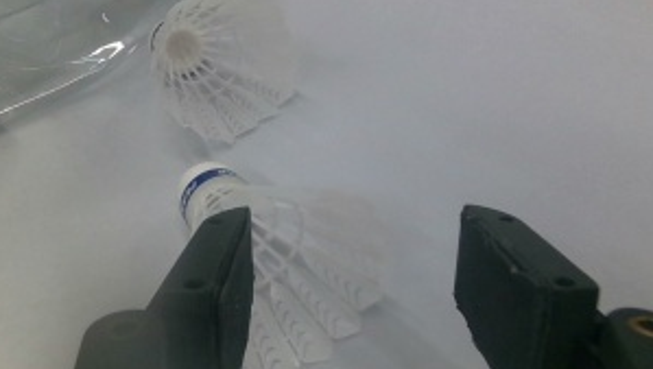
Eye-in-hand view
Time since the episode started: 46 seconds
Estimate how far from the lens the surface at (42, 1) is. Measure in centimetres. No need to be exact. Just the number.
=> 32
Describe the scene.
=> Two white shuttlecocks lie on a plain white surface, the nearer one with a blue band near its tip. A clear, shiny object is partly visible at the top left. Dark gripper jaws reach in from the bottom of the view.
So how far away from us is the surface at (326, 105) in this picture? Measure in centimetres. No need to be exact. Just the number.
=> 21
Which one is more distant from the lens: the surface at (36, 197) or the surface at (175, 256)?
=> surface at (36, 197)
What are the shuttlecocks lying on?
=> A plain white surface
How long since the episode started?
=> 46 seconds
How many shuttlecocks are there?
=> There are two shuttlecocks.
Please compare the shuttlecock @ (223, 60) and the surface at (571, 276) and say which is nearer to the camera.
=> surface at (571, 276)
